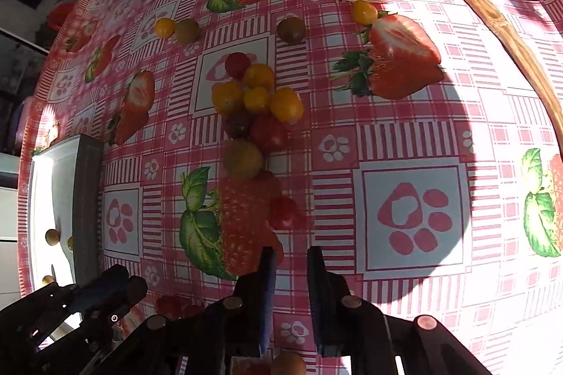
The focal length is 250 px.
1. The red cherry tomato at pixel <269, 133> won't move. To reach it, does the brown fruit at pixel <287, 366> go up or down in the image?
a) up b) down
a
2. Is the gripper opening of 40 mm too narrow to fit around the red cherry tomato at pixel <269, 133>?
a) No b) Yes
a
